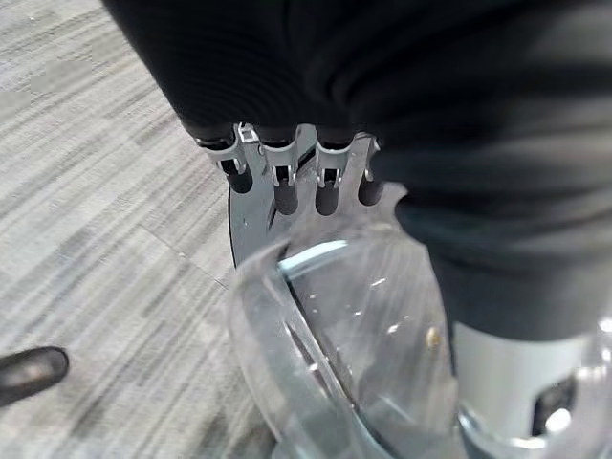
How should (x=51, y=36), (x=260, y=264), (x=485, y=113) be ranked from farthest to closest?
(x=51, y=36) → (x=260, y=264) → (x=485, y=113)

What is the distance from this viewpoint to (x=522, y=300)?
0.062 metres

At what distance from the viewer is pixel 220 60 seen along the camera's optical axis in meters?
0.068

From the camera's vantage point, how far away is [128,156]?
0.542 metres

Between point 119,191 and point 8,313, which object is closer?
point 8,313

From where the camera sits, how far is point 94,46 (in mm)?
556

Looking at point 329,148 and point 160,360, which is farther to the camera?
point 160,360

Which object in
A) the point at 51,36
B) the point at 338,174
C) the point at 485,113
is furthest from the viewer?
the point at 51,36

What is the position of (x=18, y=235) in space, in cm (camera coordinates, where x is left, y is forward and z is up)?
(43.2, 43.5, 1.6)

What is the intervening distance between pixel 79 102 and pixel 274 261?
1.665 ft

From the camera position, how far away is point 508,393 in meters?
0.076

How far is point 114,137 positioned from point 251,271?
0.438 m

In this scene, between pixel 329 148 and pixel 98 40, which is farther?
pixel 98 40

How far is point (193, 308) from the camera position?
0.529 m

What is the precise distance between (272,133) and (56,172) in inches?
21.37

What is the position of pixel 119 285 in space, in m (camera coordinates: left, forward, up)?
(0.312, 0.482, -0.063)

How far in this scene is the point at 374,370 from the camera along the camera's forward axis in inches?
10.35

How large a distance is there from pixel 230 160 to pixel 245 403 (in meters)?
0.516

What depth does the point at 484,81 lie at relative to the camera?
4.6 centimetres

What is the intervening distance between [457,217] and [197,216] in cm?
58.0

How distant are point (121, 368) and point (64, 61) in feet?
1.775

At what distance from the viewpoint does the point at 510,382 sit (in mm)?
74

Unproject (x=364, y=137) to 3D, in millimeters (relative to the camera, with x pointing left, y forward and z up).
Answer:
(-39, 217, 80)
